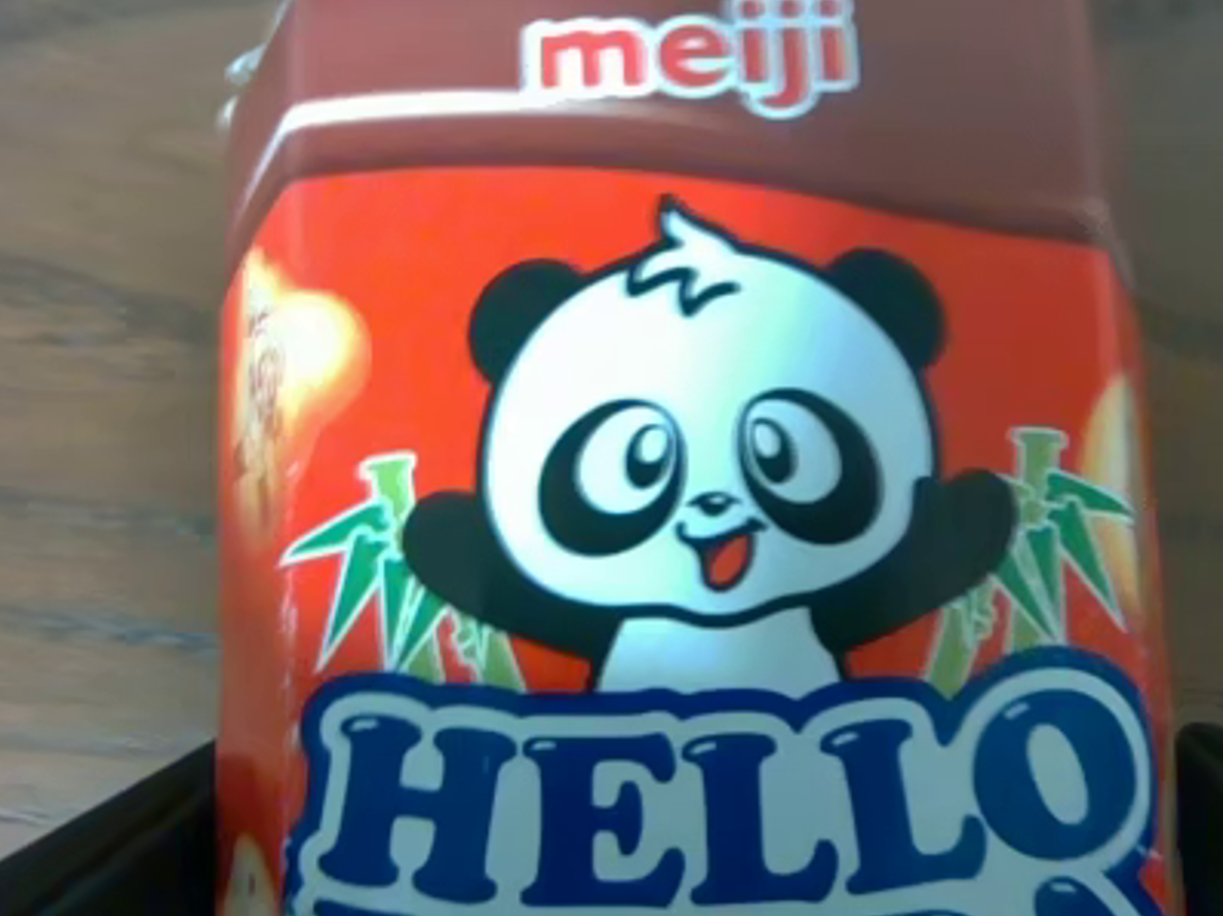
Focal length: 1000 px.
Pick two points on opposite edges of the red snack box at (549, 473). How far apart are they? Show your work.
Actual size ≈ 6.6 cm
Edges: (222, 473), (1144, 473)
Size in the image = 1144 - 222 = 922 px
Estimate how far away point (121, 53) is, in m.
0.111
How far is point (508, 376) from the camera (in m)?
0.066
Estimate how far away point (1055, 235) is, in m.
0.069
